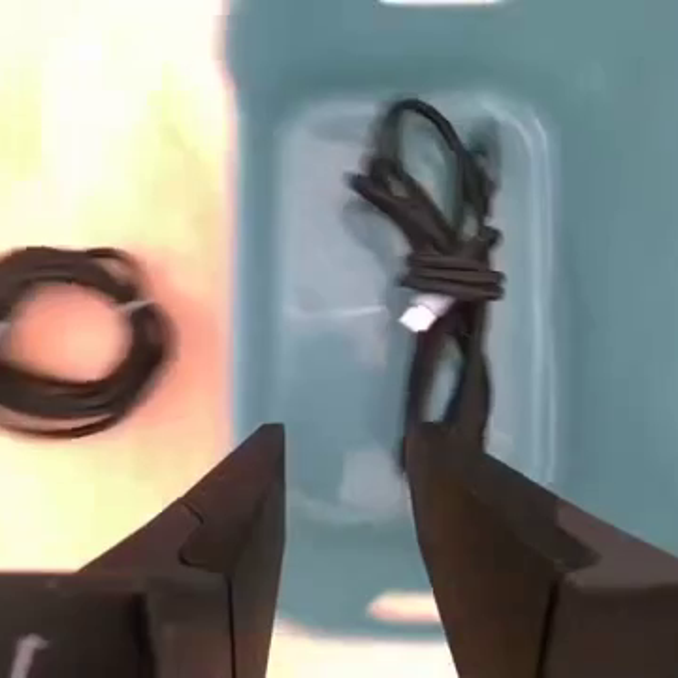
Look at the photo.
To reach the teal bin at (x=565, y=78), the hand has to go right.
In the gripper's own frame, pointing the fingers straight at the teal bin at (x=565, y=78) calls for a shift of 3.6 in to the right and 2.7 in up.
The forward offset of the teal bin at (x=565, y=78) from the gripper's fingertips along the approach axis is 5.8 in.
